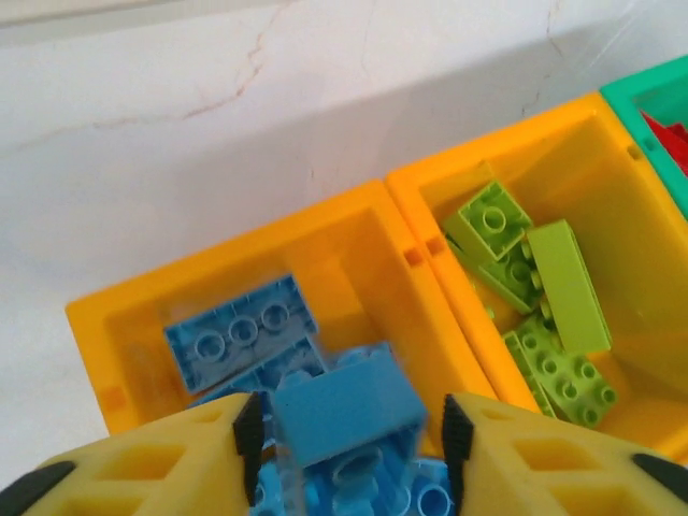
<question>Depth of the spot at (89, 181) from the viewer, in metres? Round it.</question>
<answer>0.22 metres.</answer>
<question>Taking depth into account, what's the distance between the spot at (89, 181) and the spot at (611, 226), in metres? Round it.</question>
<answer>It comes to 0.27 metres.</answer>
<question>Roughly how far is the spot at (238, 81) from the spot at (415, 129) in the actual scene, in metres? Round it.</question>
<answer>0.11 metres</answer>
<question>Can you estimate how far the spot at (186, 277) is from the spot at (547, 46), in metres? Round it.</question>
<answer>That's roughly 0.31 metres.</answer>
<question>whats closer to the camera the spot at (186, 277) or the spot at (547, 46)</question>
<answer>the spot at (186, 277)</answer>
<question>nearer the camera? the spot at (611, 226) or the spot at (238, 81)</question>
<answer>The nearer one is the spot at (611, 226).</answer>
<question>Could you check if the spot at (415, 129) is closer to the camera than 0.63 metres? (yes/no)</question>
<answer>yes</answer>
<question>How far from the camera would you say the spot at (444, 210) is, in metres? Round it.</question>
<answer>About 0.22 metres.</answer>
